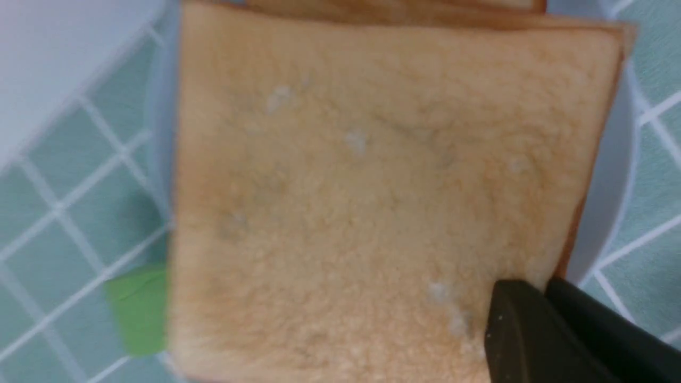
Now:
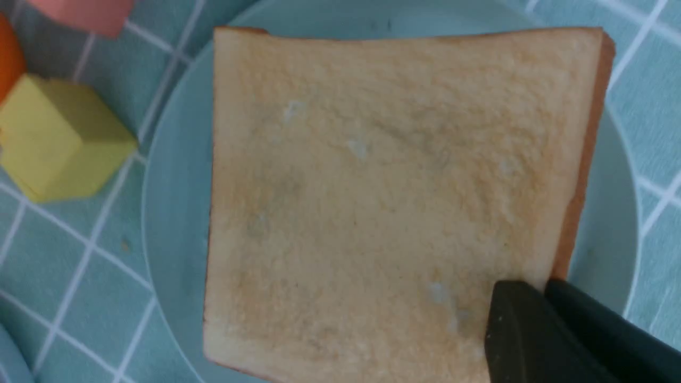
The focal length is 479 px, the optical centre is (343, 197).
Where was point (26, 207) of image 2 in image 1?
out of view
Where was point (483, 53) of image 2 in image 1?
moved
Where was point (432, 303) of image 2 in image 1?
moved
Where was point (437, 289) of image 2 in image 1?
moved
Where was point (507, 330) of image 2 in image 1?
on the gripper
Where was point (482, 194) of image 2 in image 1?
moved
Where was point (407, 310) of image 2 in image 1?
moved
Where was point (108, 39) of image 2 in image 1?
out of view
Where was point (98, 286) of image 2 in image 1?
out of view
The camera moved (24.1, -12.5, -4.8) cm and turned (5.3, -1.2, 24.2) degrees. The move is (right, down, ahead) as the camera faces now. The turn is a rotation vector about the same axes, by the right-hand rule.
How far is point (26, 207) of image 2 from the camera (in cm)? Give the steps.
In image 1: out of view, so can't triangulate
Estimated depth ≈ 23.4 cm
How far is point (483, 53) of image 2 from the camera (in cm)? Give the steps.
In image 1: it moved, so can't triangulate
Estimated depth ≈ 10.4 cm
